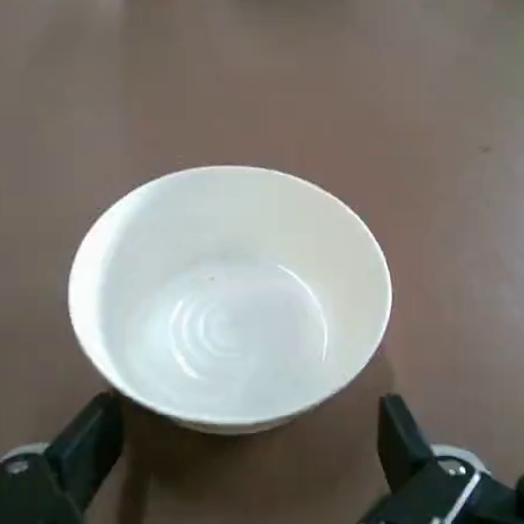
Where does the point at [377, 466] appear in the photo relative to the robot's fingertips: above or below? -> Below.
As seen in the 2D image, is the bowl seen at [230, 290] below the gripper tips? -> No.
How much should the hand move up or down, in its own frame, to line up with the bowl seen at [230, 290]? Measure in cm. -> 3.1cm up.
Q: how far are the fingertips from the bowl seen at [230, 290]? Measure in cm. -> About 5.5cm.
